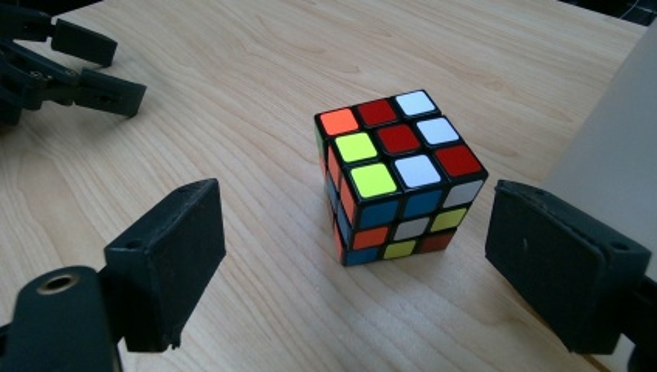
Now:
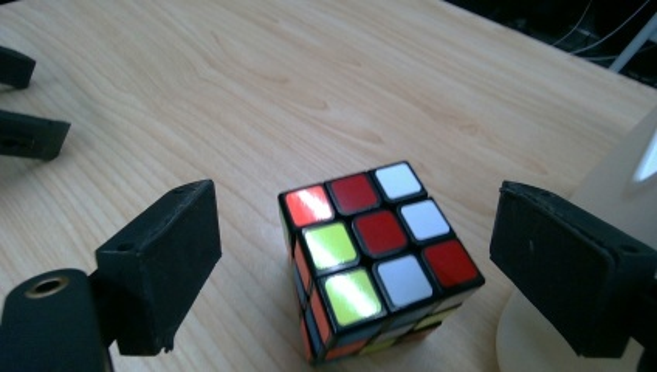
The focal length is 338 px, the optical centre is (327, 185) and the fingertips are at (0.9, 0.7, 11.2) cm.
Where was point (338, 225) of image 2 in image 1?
[363, 134]
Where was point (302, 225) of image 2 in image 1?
[334, 134]
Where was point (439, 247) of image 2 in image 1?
[448, 150]
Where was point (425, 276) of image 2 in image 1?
[435, 169]
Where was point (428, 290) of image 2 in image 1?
[437, 178]
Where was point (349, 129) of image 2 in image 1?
[379, 88]
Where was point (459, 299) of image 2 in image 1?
[467, 197]
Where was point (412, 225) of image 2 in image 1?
[426, 134]
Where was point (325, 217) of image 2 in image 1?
[353, 129]
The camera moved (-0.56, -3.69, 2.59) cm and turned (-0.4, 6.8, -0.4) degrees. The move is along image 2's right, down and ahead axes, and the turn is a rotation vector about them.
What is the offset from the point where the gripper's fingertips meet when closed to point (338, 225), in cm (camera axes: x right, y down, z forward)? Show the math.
In image 1: (363, 134)
Lens distortion: small
Without the rotation = (363, 134) rotated by (0.4, -6.8, 0.4) degrees = (323, 132)
Parallax in y = 132 - 225 = -93 px
Pixels from centre = 132 - 185 = -53 px
Depth = (focal length · move down - pixels from centre · move ahead) / parallax = (338 · (-3.69) - (-53) · 2.59) / (-93) = (-1247.22 - (-137.27)) / (-93) = -1109.95 / (-93) = 11.9 cm
Right of the camera = (x - centre x) · depth / focal length = (338 - 327) · 11.9 / 338 = 0.4 cm
Down from the camera = (y - centre y) · depth / focal length = (225 - 185) · 11.9 / 338 = 1.4 cm
From the fingertips = (right, down, depth) - fingertips = (0.4, 1.4, 11.9) - (0.9, 0.7, 11.2) = (-0.5, 0.7, 0.7) cm
Would closing now pinch that exact spot? yes
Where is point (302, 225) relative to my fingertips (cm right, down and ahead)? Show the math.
In image 1: (334, 134)
Lens distortion: small
Without the rotation = (334, 134) rotated by (0.4, -6.8, 0.4) degrees = (294, 131)
Parallax in y = 131 - 225 = -94 px
Pixels from centre = 131 - 185 = -54 px
Depth = (focal length · move down - pixels from centre · move ahead) / parallax = (338 · (-3.69) - (-54) · 2.59) / (-94) = (-1247.22 - (-139.86)) / (-94) = -1107.36 / (-94) = 11.8 cm
Right of the camera = (x - centre x) · depth / focal length = (302 - 327) · 11.8 / 338 = -0.9 cm
Down from the camera = (y - centre y) · depth / focal length = (225 - 185) · 11.8 / 338 = 1.4 cm
From the fingertips = (right, down, depth) - fingertips = (-0.9, 1.4, 11.8) - (0.9, 0.7, 11.2) = (-1.8, 0.7, 0.6) cm
Would closing now pinch that exact spot? yes
